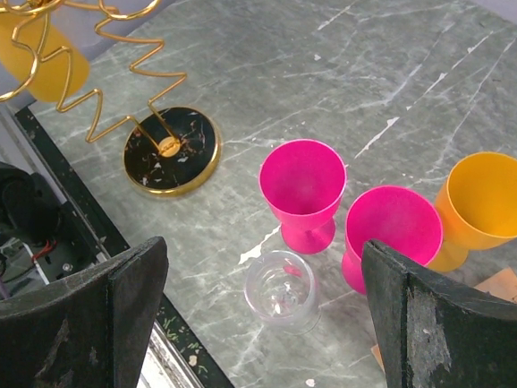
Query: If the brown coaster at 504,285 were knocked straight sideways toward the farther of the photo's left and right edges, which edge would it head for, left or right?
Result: left
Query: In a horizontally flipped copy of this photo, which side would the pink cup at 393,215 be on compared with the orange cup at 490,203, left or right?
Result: right
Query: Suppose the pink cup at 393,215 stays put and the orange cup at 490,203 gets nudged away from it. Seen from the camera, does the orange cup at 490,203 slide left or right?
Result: right
